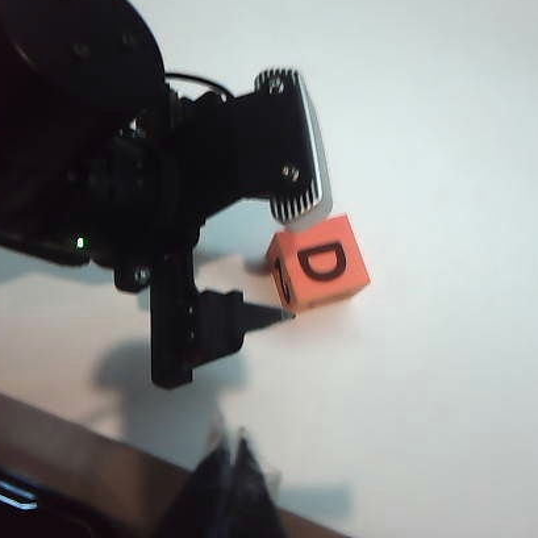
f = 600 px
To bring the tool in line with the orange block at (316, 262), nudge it right.
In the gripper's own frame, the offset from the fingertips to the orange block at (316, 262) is 0.9 inches to the right, 5.7 inches down and 10.0 inches forward.
